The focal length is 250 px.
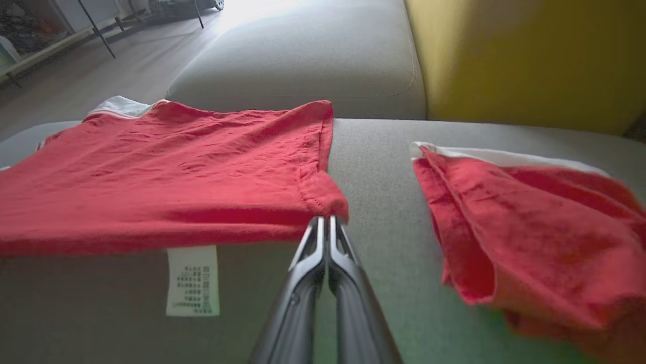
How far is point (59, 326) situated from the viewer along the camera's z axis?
0.174 metres

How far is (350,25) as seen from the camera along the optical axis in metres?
0.608

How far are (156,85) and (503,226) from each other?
1777mm

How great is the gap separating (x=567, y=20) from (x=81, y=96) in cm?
210.3

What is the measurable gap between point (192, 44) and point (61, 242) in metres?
2.170

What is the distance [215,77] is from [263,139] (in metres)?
0.338

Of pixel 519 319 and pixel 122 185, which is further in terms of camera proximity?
pixel 122 185

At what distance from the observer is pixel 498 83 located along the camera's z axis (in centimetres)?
36.7

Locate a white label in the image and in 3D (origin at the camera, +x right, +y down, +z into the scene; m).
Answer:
(192, 280), at (-0.098, 0.059, 0.186)

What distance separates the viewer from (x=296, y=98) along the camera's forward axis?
18.80 inches

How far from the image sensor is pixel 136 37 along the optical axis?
205.4 cm

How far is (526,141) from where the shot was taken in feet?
0.957

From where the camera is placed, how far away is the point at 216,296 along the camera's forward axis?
177 millimetres

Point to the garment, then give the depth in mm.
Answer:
(176, 176), 229 mm

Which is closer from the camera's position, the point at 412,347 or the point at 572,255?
the point at 572,255

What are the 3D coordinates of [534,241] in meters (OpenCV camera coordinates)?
(0.112, 0.021, 0.129)

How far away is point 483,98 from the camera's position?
15.24 inches

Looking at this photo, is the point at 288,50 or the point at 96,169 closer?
the point at 96,169

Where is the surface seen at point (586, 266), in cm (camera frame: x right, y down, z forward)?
(12.7, 3.1, 11.5)
